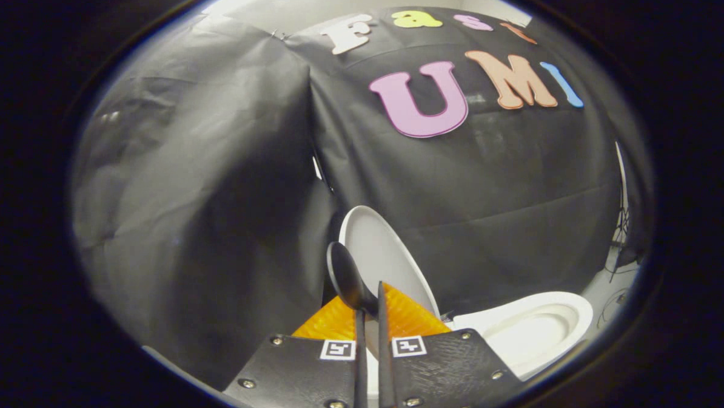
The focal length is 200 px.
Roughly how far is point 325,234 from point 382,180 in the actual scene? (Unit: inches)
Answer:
That's roughly 12.3in.
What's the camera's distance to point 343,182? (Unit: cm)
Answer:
Estimated at 57.7cm.
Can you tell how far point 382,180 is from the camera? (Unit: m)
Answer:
0.679m.
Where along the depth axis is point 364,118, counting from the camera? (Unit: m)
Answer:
It's 0.663m away.
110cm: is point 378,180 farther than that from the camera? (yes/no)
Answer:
No.
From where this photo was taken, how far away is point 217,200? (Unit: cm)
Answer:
Approximately 27.4cm.
